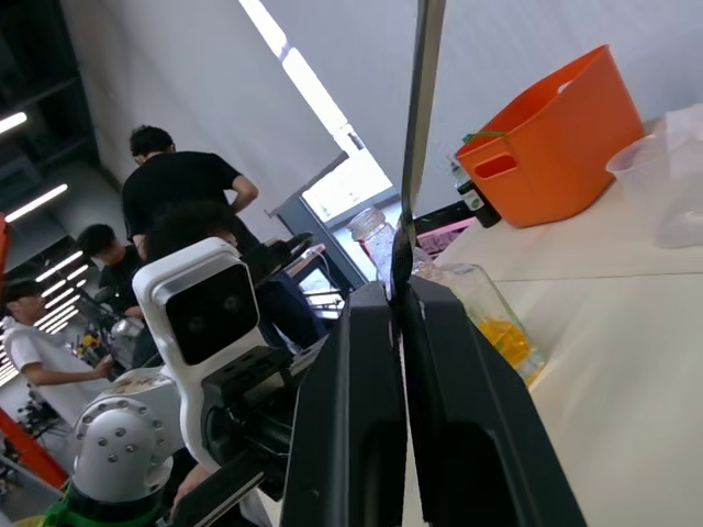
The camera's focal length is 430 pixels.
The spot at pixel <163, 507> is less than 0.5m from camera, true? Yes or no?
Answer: yes
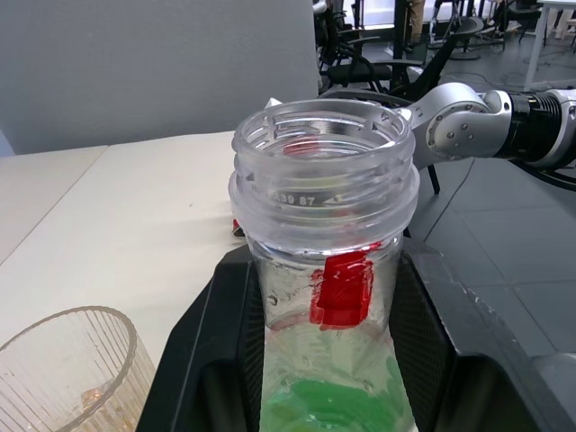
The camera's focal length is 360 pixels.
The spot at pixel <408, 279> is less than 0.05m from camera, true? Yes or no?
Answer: no
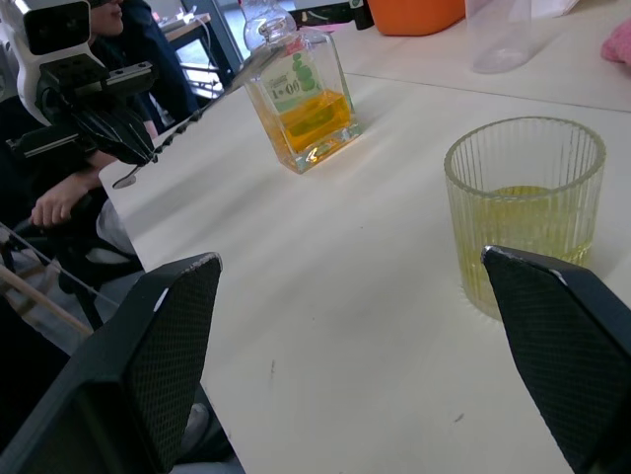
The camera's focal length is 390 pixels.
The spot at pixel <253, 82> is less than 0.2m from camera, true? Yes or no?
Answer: no
